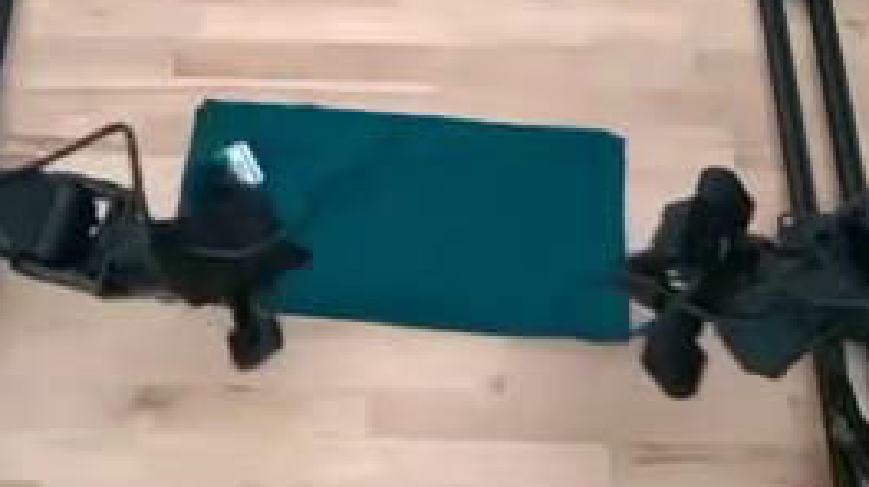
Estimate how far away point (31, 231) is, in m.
0.754
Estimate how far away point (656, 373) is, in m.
0.785
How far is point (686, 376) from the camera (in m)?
0.789
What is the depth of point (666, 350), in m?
0.780
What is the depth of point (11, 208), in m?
0.750
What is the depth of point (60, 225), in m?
0.766
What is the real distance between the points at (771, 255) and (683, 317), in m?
0.085
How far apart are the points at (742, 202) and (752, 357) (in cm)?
18.5
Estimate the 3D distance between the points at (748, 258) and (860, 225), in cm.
9.6
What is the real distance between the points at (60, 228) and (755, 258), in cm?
51.5
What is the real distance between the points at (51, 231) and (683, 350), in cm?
47.6
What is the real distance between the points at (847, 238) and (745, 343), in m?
0.105
